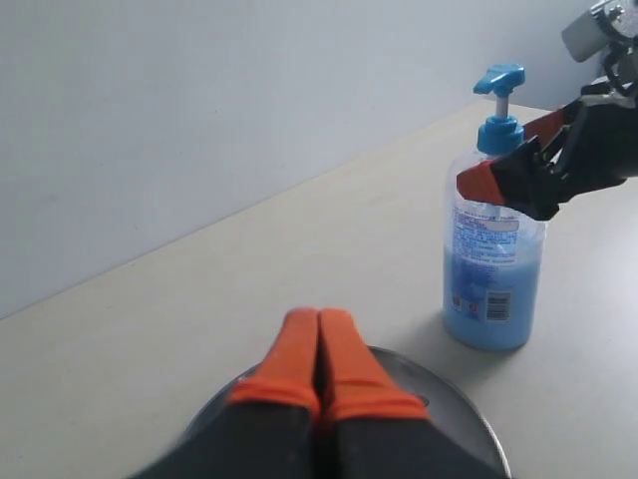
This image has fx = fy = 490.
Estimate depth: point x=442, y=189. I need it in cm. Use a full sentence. In this image, the depth of point x=442, y=189 is roughly 75.0 cm.
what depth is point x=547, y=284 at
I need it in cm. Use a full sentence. Looking through the camera, point x=547, y=284 is about 53.7 cm away.
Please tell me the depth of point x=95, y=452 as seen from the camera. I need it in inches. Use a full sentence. Along the camera's viewing axis, point x=95, y=452 is 16.8 in out.
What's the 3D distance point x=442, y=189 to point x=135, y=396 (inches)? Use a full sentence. The 3D distance between point x=442, y=189 and point x=135, y=396 comes to 19.9 in.
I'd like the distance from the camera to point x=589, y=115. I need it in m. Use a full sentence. Looking through the camera, point x=589, y=115 is about 0.301 m away.
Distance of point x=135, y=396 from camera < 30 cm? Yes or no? no
